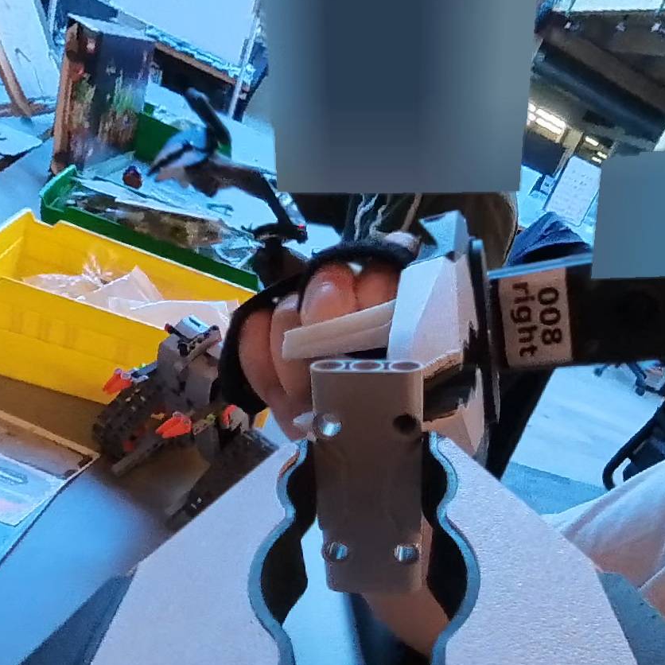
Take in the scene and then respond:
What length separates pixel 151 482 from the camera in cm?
57.8

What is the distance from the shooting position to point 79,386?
0.66 metres

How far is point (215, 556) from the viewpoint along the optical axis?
0.09m

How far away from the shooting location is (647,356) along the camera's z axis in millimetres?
261

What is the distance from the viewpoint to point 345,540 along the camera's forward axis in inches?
5.41

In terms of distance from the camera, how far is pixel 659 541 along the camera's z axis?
39.5 cm

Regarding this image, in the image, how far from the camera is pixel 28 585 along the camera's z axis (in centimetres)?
42.1

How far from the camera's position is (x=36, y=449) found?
22.01 inches
